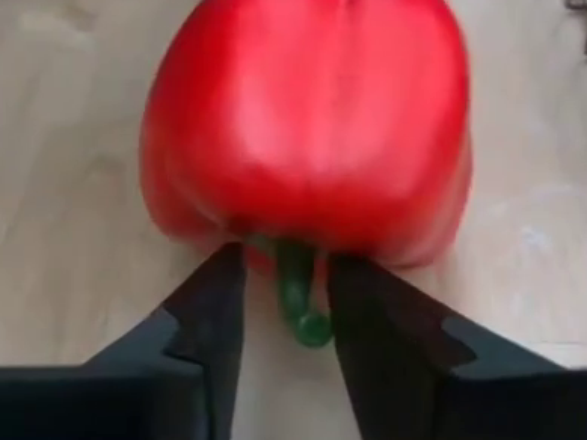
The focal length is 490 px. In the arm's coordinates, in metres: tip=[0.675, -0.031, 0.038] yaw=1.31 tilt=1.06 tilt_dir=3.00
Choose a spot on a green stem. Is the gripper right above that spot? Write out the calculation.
Green stem: at (310, 326)
Spot straight below the gripper: (291, 262)
Gap right in the image ~ 0.002 m
Gap up in the image ~ -0.013 m
Image right, in the arm's axes = (cos(yaw), sin(yaw)) = (cos(1.31), sin(1.31)) = (0.258, 0.966)
Image up, in the arm's axes = (-sin(yaw), cos(yaw)) = (-0.966, 0.258)
Move = gap right * image right + gap up * image up = 0.002 * (0.258, 0.966) + (-0.013) * (-0.966, 0.258) = (0.013, -0.001) m
New position = tip + move = (0.675, -0.031) + (0.013, -0.001) = (0.688, -0.032) m
Length of the move = sqrt(0.013**2 + (-0.001)**2) = 0.013 m
Lined up (within 0.02 m)? 0.013 < 0.02, so yes
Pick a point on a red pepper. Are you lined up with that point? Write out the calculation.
Red pepper: at (307, 160)
Spot straight below the gripper: (291, 262)
Gap right in the image ~ 0.007 m
Gap up in the image ~ 0.007 m
Image right, in the arm's axes = (cos(yaw), sin(yaw)) = (cos(1.31), sin(1.31)) = (0.258, 0.966)
Image up, in the arm's axes = (-sin(yaw), cos(yaw)) = (-0.966, 0.258)
Move = gap right * image right + gap up * image up = 0.007 * (0.258, 0.966) + 0.007 * (-0.966, 0.258) = (-0.005, 0.009) m
New position = tip + move = (0.675, -0.031) + (-0.005, 0.009) = (0.670, -0.022) m
Length of the move = sqrt((-0.005)**2 + 0.009**2) = 0.010 m
Lined up (within 0.02 m)? 0.010 < 0.02, so yes
